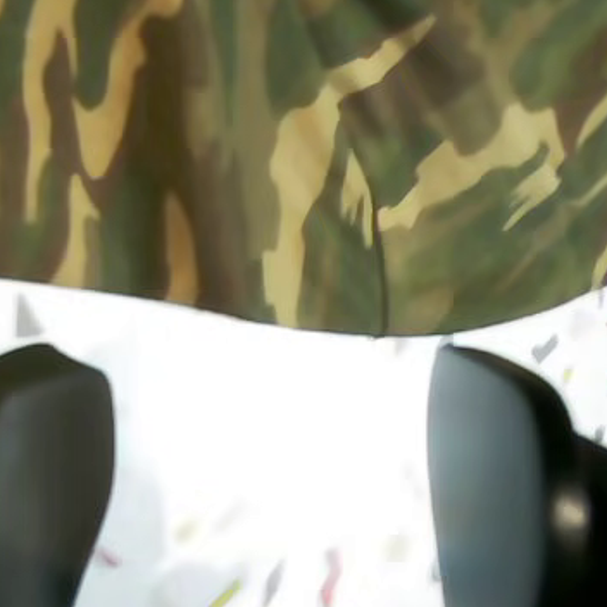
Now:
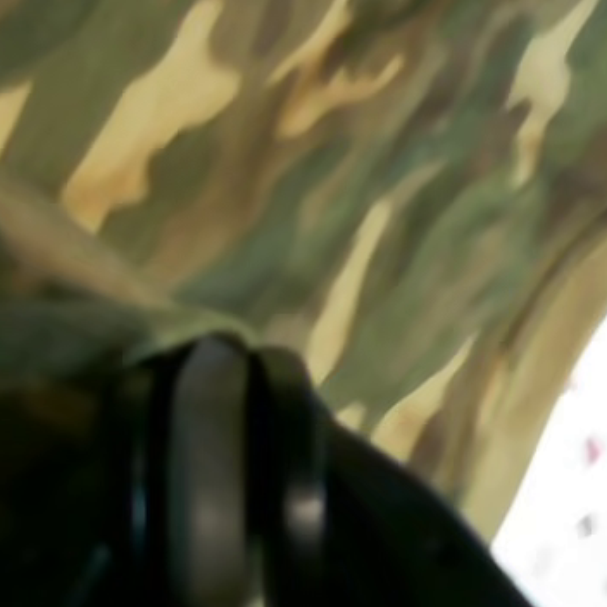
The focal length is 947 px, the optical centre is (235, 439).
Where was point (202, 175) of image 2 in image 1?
[435, 81]
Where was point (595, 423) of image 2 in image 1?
out of view
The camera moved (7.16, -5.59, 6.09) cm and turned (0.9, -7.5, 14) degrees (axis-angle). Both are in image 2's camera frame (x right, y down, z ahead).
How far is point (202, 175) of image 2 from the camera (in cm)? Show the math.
In image 1: (435, 81)
Lens distortion: small
Corrected for the turn = (435, 81) rotated by (-0.9, 7.5, -14) degrees = (471, 33)
Shift in x = 471 - 202 = 269 px
Pixels from centre = 471 - 235 = 236 px
Depth = (focal length × move right - pixels from centre × move ahead) / shift = (947 × 7.16 - 236 × 6.09) / 269 = (6780.52 - 1437.24) / 269 = 5343.28 / 269 = 19.9 cm
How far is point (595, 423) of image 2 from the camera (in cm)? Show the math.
In image 1: out of view, so can't triangulate
Depth ≈ 25.3 cm
